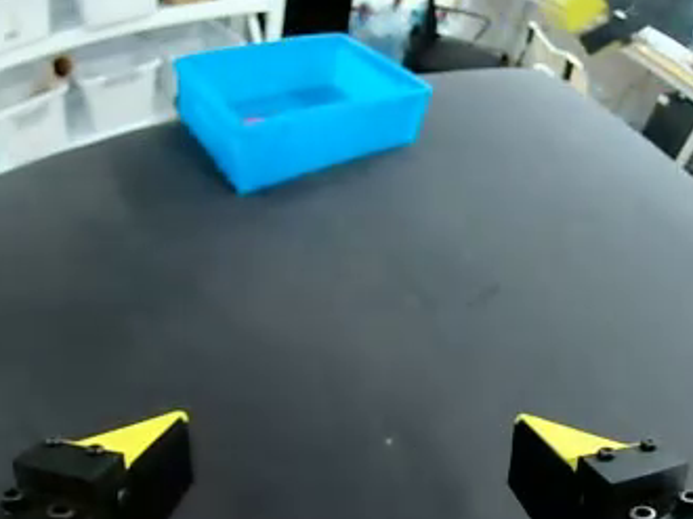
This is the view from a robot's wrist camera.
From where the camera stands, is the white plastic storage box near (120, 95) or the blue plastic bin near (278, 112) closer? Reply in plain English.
The blue plastic bin, it seems.

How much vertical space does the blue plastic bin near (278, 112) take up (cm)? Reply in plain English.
It stands 7.0 cm high.

